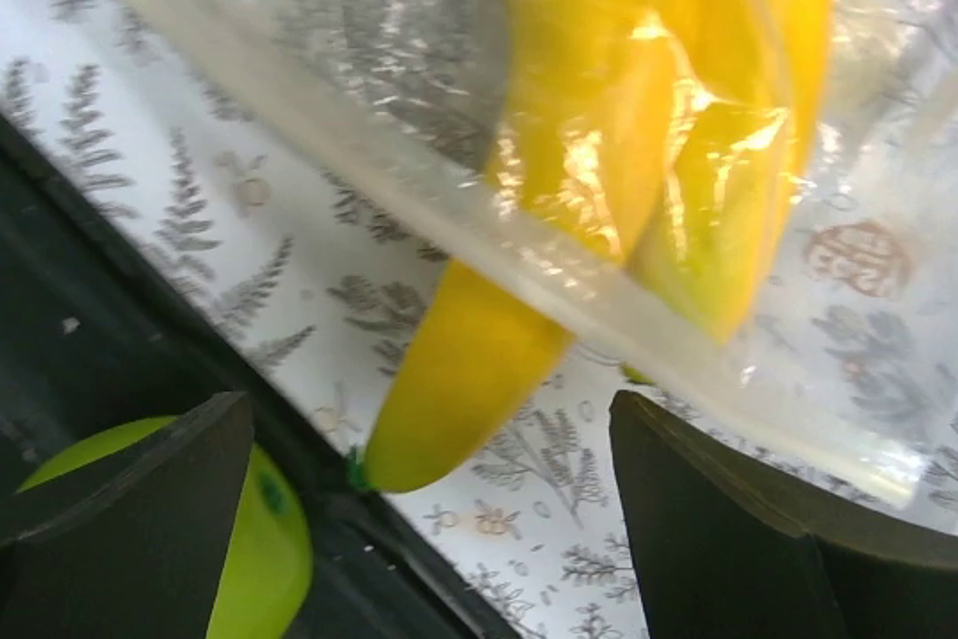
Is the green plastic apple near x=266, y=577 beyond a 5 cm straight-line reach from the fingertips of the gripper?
Yes
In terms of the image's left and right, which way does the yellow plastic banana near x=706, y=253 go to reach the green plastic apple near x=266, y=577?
Left
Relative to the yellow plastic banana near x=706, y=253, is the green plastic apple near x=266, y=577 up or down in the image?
Down
